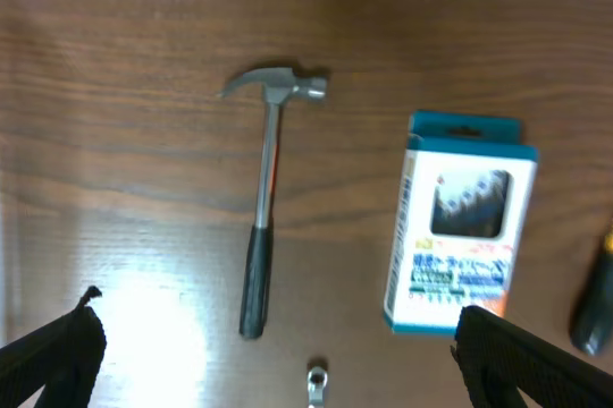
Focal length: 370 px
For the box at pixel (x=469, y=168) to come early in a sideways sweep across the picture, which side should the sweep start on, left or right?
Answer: right
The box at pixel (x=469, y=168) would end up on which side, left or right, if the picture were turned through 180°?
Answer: left
